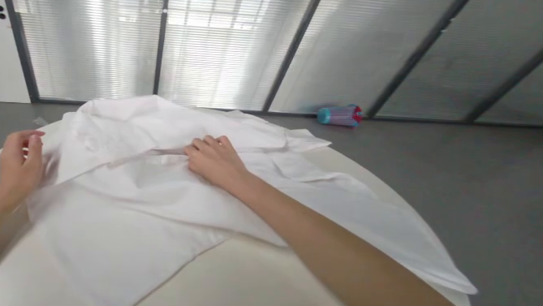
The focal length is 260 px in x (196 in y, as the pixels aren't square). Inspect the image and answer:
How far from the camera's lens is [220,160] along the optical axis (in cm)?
42.3

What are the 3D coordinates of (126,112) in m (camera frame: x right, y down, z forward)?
(-0.258, -0.097, 0.427)

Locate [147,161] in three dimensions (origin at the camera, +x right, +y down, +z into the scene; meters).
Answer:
(-0.201, 0.025, 0.413)

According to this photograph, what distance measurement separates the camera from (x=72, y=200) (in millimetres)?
332

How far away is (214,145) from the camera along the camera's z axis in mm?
441

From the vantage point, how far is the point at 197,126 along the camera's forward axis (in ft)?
1.597

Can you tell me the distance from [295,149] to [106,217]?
0.466 meters

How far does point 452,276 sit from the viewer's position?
44.8 centimetres

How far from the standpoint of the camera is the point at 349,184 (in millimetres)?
614

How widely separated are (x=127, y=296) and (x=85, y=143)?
264mm

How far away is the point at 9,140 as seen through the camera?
0.865ft

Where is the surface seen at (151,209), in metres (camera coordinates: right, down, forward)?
(-0.173, 0.120, 0.375)

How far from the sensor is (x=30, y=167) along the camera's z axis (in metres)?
0.269

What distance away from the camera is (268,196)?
0.397 m
